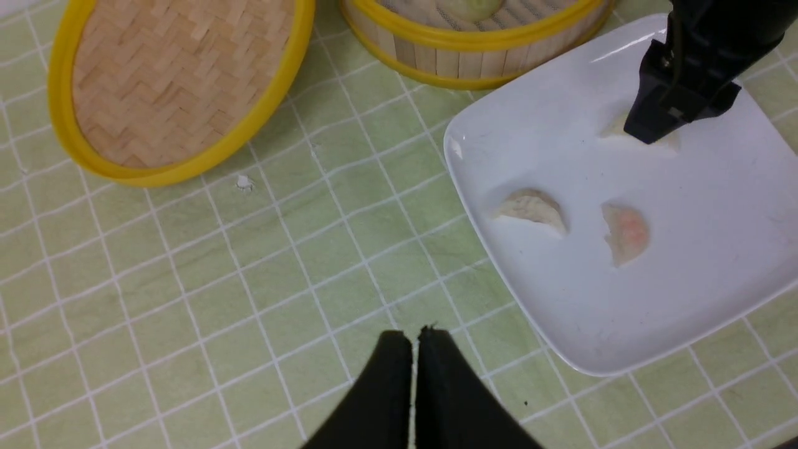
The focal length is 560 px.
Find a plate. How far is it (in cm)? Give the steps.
Pixel: (686, 300)
Edge pixels: (563, 55), (711, 332)
Span in pixels = √((711 - 563)² + (332 - 55)²) = 314 px
Actual span ≈ 23.9 cm
Depth = focal length × actual span / span in pixels = 560 × 23.9 / 314 = 42.6 cm
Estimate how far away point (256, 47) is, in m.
0.450
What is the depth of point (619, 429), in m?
0.405
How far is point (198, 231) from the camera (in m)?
0.467
